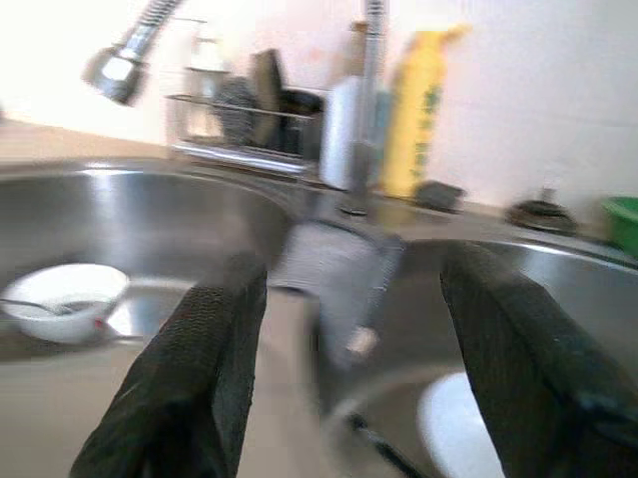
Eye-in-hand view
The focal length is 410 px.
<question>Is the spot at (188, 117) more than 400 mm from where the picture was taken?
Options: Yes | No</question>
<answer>Yes</answer>
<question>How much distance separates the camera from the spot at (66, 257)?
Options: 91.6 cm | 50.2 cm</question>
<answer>50.2 cm</answer>
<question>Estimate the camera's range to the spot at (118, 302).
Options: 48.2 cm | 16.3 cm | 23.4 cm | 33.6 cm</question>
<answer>48.2 cm</answer>
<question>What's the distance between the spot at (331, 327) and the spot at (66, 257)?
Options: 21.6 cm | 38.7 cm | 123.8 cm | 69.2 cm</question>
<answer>38.7 cm</answer>
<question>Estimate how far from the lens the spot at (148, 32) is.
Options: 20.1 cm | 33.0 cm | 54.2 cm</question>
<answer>33.0 cm</answer>
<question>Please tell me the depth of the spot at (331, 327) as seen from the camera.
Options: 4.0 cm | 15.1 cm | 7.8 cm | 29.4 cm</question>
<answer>29.4 cm</answer>
